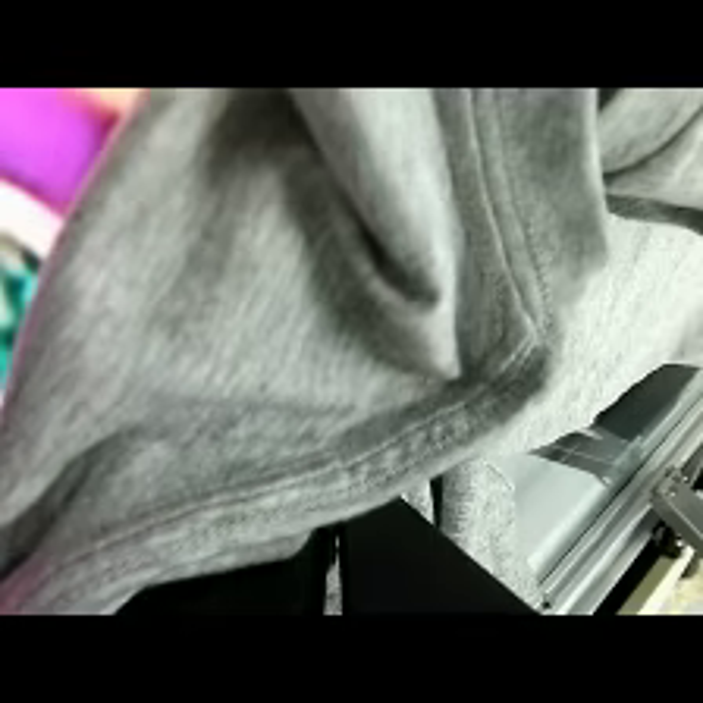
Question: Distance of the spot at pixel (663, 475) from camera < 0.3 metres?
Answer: No

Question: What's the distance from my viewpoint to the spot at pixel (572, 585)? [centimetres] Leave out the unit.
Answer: 54.5

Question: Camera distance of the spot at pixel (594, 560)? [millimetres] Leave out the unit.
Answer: 561

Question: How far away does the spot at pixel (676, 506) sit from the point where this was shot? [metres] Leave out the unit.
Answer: 0.567

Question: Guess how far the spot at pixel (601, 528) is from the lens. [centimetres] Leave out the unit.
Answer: 54.1

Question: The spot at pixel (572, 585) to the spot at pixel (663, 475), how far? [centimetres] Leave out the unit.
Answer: 11.7

